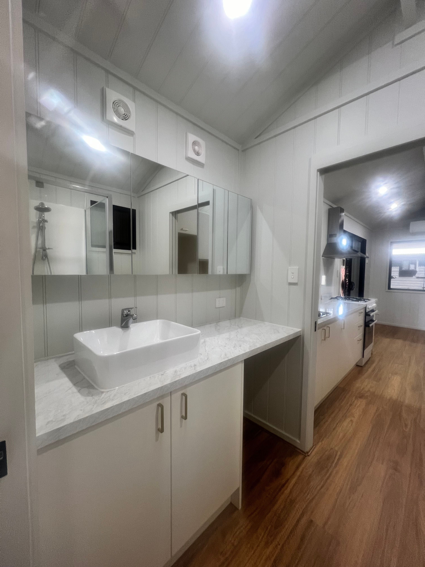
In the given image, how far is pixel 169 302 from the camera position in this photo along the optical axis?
5.29 feet

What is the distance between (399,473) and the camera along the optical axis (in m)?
1.52

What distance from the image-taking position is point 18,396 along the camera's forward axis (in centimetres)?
48

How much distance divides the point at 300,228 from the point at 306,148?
1.85 feet

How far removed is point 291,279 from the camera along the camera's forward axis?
1.71m

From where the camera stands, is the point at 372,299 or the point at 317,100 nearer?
the point at 317,100

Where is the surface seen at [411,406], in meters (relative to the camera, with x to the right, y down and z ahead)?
(2.00, 1.23, 2.26)

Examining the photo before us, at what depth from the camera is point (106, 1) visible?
1019 mm

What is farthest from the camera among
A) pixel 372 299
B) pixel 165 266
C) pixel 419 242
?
pixel 419 242

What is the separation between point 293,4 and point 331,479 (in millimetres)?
2782

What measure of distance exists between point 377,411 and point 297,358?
1.27 metres

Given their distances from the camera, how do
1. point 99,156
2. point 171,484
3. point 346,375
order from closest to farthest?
1. point 171,484
2. point 99,156
3. point 346,375

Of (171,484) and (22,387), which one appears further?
(171,484)

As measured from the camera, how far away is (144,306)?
4.85ft

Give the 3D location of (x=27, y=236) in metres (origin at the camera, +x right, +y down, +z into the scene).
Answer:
(-0.40, -0.10, 0.49)

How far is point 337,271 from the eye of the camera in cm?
361

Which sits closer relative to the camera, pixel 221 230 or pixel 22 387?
pixel 22 387

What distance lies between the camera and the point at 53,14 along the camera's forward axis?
103 centimetres

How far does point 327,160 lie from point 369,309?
2466 millimetres

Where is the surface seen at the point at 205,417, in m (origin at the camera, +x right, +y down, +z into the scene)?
(-0.03, 0.63, 1.07)

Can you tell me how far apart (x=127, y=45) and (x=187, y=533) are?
95.8 inches

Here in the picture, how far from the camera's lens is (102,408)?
735 millimetres

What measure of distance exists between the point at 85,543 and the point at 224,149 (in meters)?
2.34
